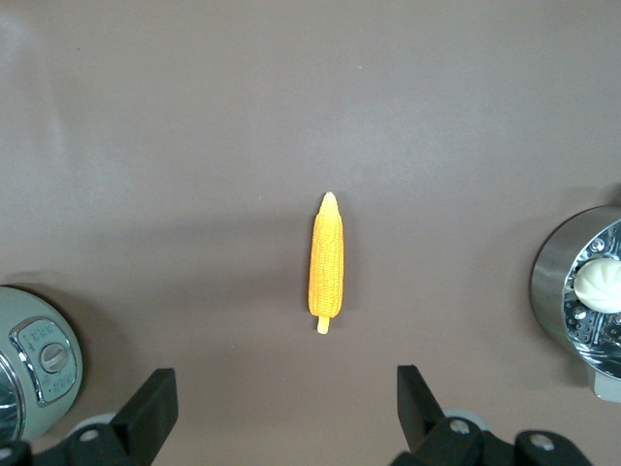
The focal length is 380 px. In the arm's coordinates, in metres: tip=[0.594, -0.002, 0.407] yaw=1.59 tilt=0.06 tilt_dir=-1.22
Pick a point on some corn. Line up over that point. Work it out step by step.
Corn: at (326, 252)
Spot straight below the gripper: (318, 240)
Offset right in the image ≈ 0.012 m
Offset up in the image ≈ -0.016 m
Image right, in the arm's axes = (cos(yaw), sin(yaw)) = (cos(1.59), sin(1.59)) = (-0.019, 1.000)
Image up, in the arm's axes = (-sin(yaw), cos(yaw)) = (-1.000, -0.019)
Move = offset right × image right + offset up × image up = 0.012 × (-0.019, 1.000) + (-0.016) × (-1.000, -0.019) = (0.016, 0.012) m
Goal = tip + move = (0.594, -0.002) + (0.016, 0.012) = (0.610, 0.010) m
Distance to move = √(0.016² + 0.012²) = 0.02000 m
Lined up already (within 0.02 m)? 0.02000 ≥ 0.02, so no
